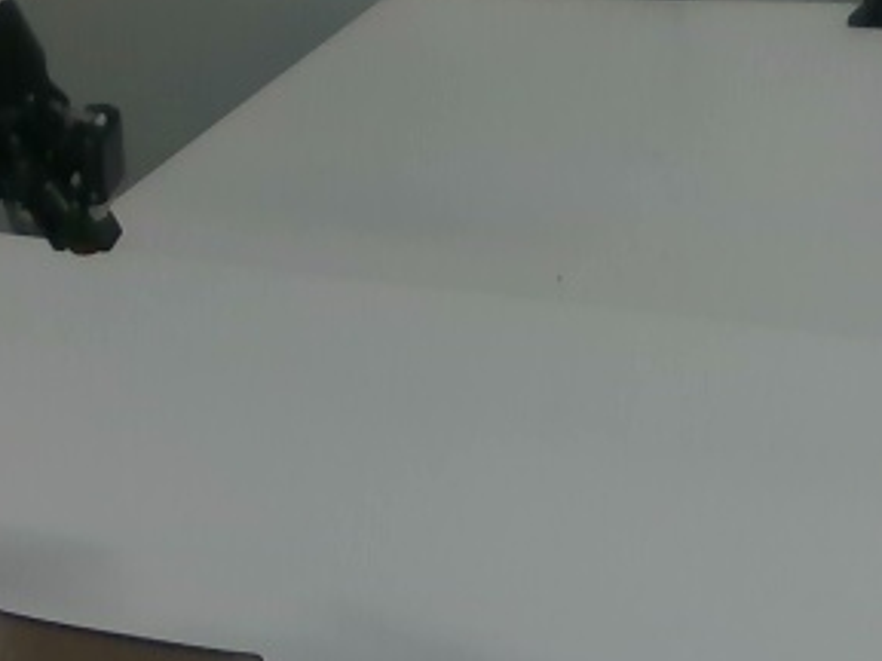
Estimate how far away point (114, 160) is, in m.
1.122
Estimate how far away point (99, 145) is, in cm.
108.6
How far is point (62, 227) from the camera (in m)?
1.182
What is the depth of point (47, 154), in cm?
110.8
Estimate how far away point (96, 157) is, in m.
1.094
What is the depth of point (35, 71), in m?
1.072
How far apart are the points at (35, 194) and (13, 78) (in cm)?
11.4
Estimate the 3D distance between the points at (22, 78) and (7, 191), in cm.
10.3
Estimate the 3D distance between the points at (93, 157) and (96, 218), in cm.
6.3
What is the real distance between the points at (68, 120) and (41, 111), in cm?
1.7
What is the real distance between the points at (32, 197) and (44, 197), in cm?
1.0
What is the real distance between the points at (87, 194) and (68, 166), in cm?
2.1
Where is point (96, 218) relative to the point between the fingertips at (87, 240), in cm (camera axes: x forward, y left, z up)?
-3.1, -1.3, 1.1
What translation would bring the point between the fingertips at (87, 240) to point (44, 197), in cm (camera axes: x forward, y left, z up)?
-1.4, 2.4, 2.6
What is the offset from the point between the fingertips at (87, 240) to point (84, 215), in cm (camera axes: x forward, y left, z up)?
-3.6, -0.6, 1.2
